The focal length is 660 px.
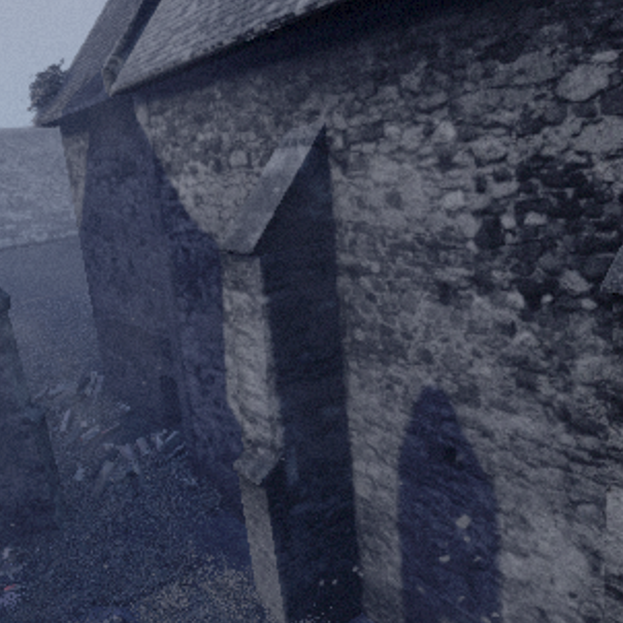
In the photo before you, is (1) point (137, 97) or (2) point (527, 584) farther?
(1) point (137, 97)

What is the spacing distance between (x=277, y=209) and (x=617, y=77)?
10.5 ft

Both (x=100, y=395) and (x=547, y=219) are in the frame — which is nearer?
(x=547, y=219)

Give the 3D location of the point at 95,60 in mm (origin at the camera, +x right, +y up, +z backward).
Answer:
(-4557, 5243, -13665)

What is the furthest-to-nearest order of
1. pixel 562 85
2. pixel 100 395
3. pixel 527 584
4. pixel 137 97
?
pixel 100 395
pixel 137 97
pixel 527 584
pixel 562 85

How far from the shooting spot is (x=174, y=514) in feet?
35.0

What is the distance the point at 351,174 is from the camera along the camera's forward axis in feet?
22.1

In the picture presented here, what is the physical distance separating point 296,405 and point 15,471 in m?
5.23

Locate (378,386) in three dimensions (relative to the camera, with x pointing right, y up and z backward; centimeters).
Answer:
(69, -81, -709)

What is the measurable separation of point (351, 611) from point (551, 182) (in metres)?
5.77

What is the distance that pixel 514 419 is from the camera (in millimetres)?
5750

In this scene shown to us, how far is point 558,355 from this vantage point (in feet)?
17.4

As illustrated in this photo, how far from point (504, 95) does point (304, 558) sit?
17.4ft

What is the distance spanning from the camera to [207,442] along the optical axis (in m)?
11.0

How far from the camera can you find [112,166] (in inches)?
526

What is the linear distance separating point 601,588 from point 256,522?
3.61 meters

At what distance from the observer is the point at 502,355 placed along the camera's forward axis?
225 inches

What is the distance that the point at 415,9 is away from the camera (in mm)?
5675

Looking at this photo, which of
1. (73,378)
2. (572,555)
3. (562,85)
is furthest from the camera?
(73,378)

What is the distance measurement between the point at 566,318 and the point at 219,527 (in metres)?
7.20

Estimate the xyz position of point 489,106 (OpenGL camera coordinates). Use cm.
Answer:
(136, 158, -531)

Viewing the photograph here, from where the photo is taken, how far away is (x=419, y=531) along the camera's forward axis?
7.05m
